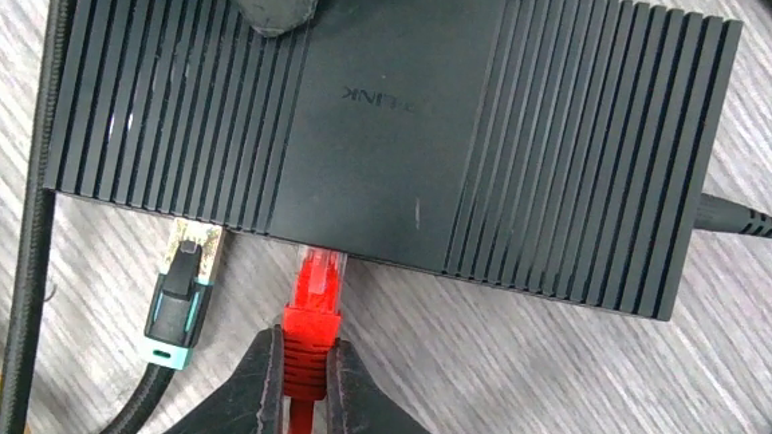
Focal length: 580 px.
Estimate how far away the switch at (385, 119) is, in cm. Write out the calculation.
True size ≈ 14.8 cm
Edge pixels: (42, 77), (708, 160)
Apparent size = √((708 - 42)² + (160 - 77)²) = 671 px
Distance = focal length · true size / apparent size = 580 · 14.8 / 671 = 12.8 cm
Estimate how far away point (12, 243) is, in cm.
15.3
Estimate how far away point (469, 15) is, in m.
0.12
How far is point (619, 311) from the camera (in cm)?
12.6
